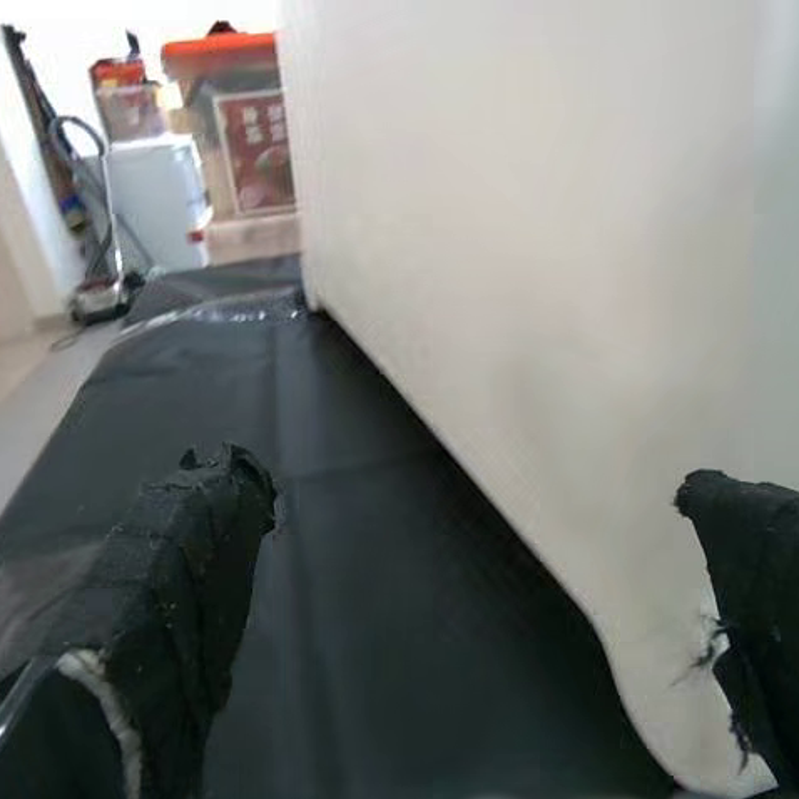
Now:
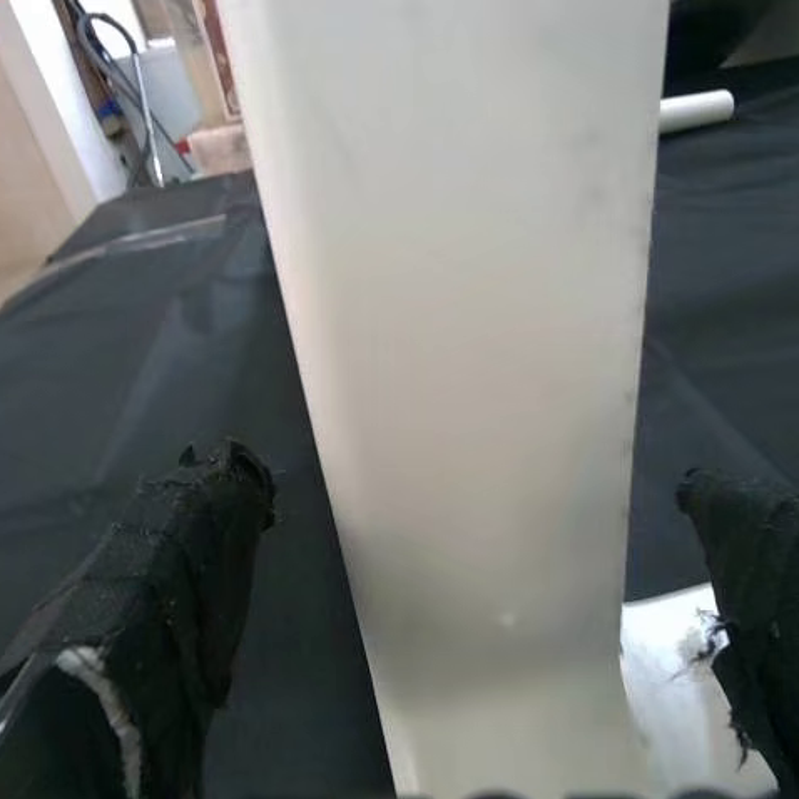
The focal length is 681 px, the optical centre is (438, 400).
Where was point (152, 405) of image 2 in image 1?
[307, 416]
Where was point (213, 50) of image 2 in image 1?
[230, 154]
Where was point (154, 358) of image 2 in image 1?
[287, 387]
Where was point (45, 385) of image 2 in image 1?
[200, 406]
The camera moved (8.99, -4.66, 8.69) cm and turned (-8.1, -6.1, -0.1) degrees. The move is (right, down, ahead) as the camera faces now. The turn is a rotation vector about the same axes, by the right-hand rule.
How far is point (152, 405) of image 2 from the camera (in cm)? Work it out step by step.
In image 1: (307, 416)
Lens distortion: small
Without the rotation = (307, 416) rotated by (8.1, 6.1, 0.1) degrees = (381, 320)
Disparity in x = 381 - 152 = 229 px
Pixels from centre = 381 - 438 = -57 px
Depth = (focal length * move right - pixels from centre * move ahead) / disparity = (681 * 8.99 - (-57) * 8.69) / 229 = (6122.19 - (-495.33)) / 229 = 6617.52 / 229 = 28.9 cm
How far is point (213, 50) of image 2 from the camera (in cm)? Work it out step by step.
In image 1: (230, 154)
Lens distortion: small
Without the rotation = (230, 154) rotated by (8.1, 6.1, 0.1) degrees = (297, 47)
Disparity in x = 297 - 213 = 84 px
Pixels from centre = 297 - 438 = -141 px
Depth = (focal length * move right - pixels from centre * move ahead) / disparity = (681 * 8.99 - (-141) * 8.69) / 84 = (6122.19 - (-1225.29)) / 84 = 7347.48 / 84 = 87.5 cm
